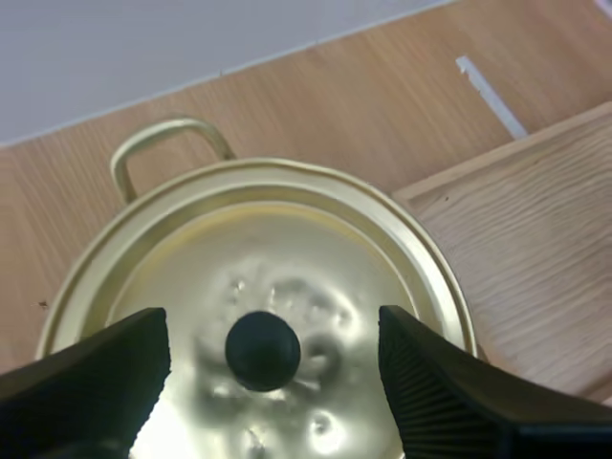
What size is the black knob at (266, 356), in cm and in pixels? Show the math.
Physical size ≈ 2.8 cm
Edge pixels: (240, 317), (285, 384)
Size in pixels = √((285 - 240)² + (384 - 317)²) = 81 px
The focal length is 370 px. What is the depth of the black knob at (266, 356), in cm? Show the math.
Depth = focal length · physical size / size in pixels = 370 · 2.8 / 81 = 12.8 cm
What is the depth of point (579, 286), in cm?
23.4
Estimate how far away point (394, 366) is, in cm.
10.2
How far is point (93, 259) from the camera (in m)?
0.16
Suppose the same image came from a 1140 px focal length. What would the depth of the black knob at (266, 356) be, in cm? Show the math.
Depth = focal length · physical size / size in pixels = 1140 · 2.8 / 81 = 39.4 cm
